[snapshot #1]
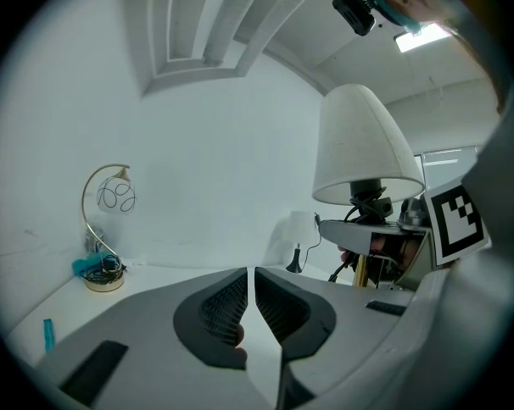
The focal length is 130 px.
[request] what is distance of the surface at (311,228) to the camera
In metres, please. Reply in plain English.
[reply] From the lens, the surface at (311,228) is about 0.663 m away.
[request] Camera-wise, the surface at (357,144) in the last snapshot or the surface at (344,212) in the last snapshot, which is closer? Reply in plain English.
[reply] Comparing how far the surface at (357,144) in the last snapshot and the surface at (344,212) in the last snapshot are from the camera, the nearer is the surface at (357,144) in the last snapshot.
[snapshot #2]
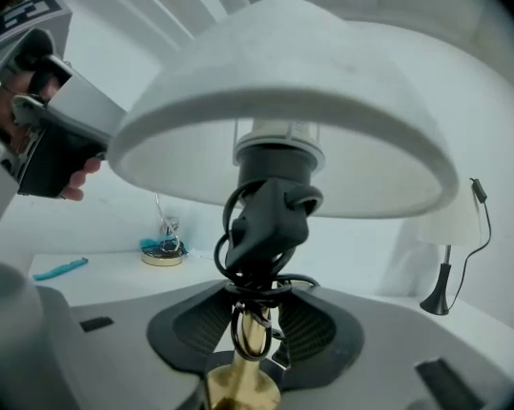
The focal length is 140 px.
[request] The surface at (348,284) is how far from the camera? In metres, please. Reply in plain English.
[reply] The distance from the camera to the surface at (348,284) is 0.404 m.
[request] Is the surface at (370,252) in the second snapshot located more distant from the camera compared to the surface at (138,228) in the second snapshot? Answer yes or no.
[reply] No
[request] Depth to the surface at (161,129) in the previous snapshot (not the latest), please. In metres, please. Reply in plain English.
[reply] The estimated depth of the surface at (161,129) in the previous snapshot (not the latest) from the camera is 0.485 m.
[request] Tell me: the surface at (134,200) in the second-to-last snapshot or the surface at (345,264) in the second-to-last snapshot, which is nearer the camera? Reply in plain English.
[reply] Between the surface at (134,200) in the second-to-last snapshot and the surface at (345,264) in the second-to-last snapshot, the lens is nearest to the surface at (345,264) in the second-to-last snapshot.
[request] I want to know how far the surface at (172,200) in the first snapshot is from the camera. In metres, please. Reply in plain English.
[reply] In camera coordinates, the surface at (172,200) in the first snapshot has a depth of 0.540 m.
